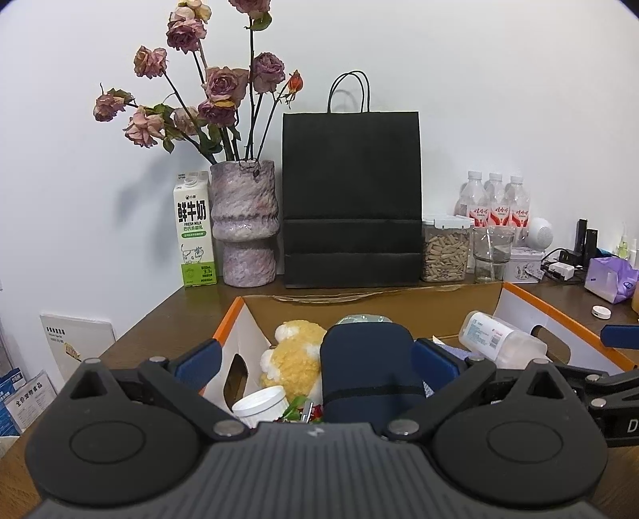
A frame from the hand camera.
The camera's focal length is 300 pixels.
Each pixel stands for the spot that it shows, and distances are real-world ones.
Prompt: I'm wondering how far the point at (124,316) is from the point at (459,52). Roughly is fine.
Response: roughly 113 centimeters

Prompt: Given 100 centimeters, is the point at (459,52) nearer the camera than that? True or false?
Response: True

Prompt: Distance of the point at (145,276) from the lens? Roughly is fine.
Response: I'd estimate 70 centimeters.

